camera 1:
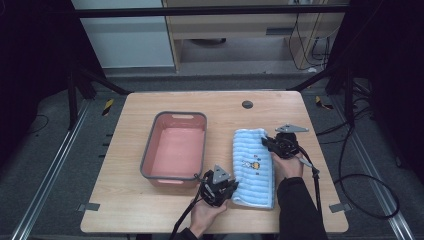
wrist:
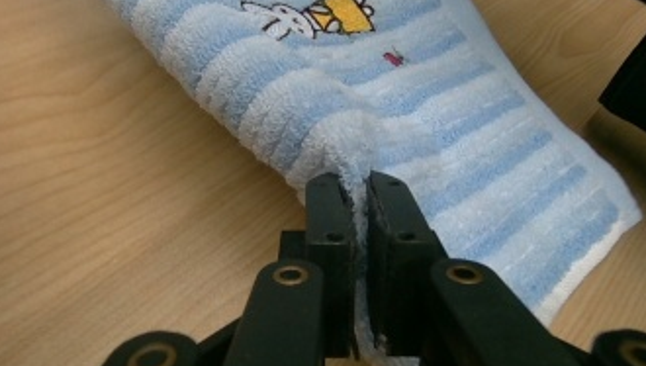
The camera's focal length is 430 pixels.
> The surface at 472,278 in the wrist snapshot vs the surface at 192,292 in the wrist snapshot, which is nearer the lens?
surface at 472,278 in the wrist snapshot
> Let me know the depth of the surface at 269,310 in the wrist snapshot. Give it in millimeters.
63
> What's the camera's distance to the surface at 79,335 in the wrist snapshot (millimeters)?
120
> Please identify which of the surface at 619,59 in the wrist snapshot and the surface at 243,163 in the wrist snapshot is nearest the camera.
surface at 243,163 in the wrist snapshot
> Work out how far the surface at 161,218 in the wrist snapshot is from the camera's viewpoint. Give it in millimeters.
145
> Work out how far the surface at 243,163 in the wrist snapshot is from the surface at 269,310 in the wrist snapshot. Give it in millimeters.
108
